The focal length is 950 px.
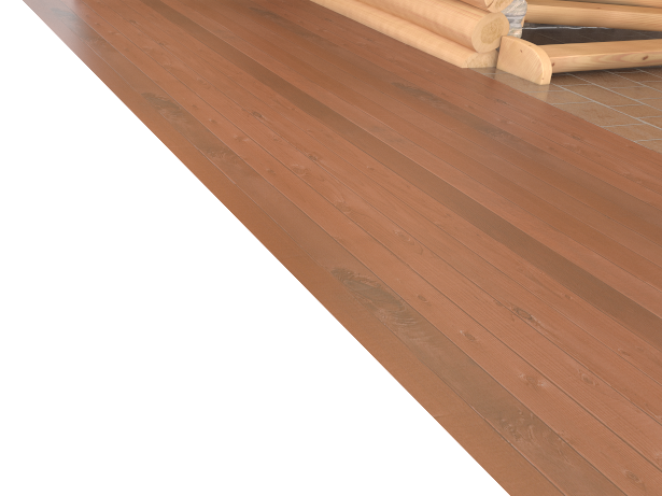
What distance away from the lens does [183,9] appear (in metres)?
8.78

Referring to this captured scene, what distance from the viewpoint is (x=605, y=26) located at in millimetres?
8468

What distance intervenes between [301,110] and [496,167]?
137 cm

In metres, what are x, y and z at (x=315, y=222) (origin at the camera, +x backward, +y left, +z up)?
(-4.57, 0.07, 0.12)

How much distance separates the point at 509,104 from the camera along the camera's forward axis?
22.6 feet

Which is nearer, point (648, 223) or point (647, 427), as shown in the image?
point (647, 427)

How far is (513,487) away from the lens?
2.94m

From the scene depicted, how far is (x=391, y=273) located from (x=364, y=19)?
208 inches

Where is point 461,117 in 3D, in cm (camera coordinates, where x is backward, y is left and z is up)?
(-644, -87, 88)

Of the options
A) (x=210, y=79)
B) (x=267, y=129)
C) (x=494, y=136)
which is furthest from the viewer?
(x=210, y=79)

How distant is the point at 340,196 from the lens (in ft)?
16.1

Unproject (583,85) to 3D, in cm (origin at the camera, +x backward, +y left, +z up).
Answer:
(-763, -199, 129)

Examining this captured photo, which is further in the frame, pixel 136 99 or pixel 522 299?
pixel 136 99

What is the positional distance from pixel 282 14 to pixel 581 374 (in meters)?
6.21

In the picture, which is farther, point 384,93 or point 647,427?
point 384,93

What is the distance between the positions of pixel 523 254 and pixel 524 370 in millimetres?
1050

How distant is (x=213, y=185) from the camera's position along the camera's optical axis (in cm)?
485

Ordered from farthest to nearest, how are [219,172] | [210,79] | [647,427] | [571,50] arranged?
[571,50] → [210,79] → [219,172] → [647,427]

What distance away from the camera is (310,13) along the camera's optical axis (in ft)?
30.2

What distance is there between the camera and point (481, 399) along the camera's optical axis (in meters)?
3.35

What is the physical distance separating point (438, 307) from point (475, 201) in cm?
126

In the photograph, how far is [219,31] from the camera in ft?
26.4

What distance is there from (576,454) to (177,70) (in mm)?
4545
